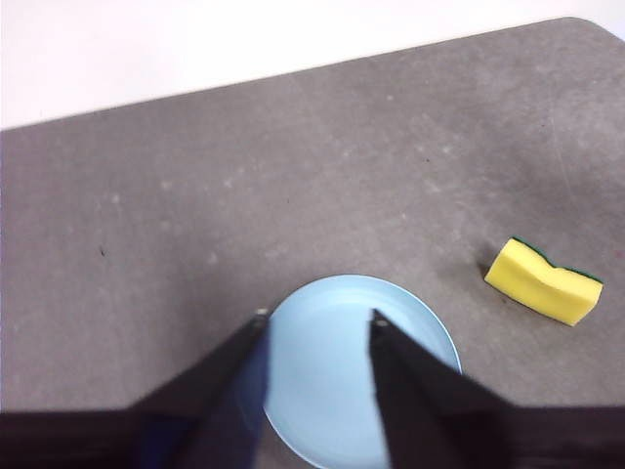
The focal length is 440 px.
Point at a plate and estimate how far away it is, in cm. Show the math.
Location: (338, 367)
Endpoints: (289, 447), (405, 290)
Size in the image = sqrt((405 - 289)**2 + (447 - 290)**2) = 195 px
Actual size ~ 20.4 cm
Depth = focal length * actual size / size in the image = 440 * 20.4 / 195 = 46.0 cm
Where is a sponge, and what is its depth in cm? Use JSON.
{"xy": [544, 284], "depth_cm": 48.0}
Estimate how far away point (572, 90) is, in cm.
82.0
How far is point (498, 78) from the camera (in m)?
0.832
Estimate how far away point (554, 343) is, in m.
0.494
